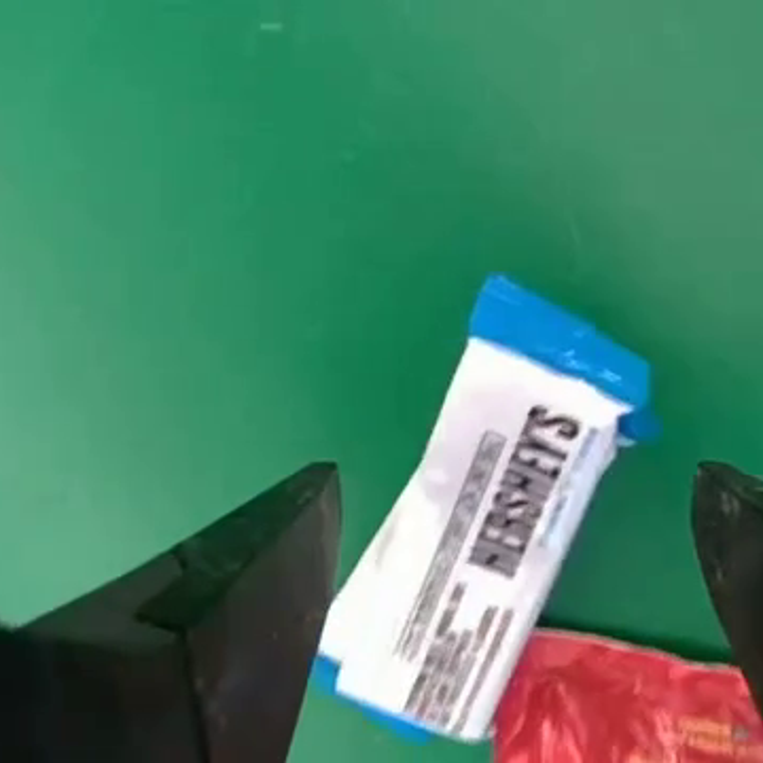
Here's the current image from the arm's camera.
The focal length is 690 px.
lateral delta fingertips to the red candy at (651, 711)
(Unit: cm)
right 2.9 cm
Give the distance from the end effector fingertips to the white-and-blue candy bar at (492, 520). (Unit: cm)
1.8 cm
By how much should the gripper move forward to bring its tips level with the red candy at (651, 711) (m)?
0.010 m
